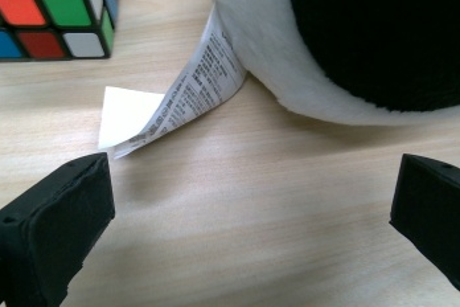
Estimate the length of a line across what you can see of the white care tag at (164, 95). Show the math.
True span ≈ 6.8 cm
Edges: (99, 145), (230, 46)
Apparent span = √((230 - 99)² + (145 - 46)²) = 164 px
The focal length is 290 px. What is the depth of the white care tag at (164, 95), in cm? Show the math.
Distance = focal length × true span / apparent span = 290 × 6.8 / 164 = 12.0 cm
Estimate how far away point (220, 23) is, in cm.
10.7
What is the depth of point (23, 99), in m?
0.130
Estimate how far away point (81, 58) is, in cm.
14.3
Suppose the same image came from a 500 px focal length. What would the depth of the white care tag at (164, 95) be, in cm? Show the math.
Distance = focal length × true span / apparent span = 500 × 6.8 / 164 = 20.7 cm
